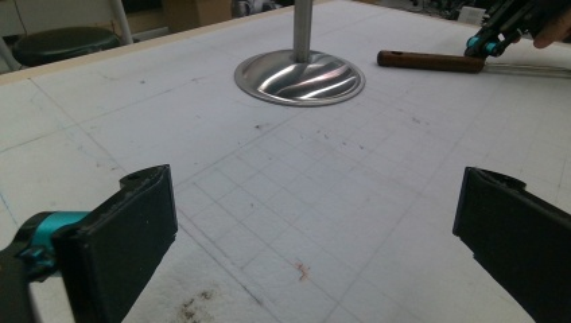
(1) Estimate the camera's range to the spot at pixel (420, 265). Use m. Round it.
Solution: 0.16 m
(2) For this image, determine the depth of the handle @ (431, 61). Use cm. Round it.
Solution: 37 cm
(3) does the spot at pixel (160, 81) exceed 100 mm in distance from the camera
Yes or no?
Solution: yes
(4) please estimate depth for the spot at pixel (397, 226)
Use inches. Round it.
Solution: 7 in
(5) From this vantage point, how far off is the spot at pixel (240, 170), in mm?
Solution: 212 mm
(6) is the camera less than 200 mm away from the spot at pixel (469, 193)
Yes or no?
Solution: yes
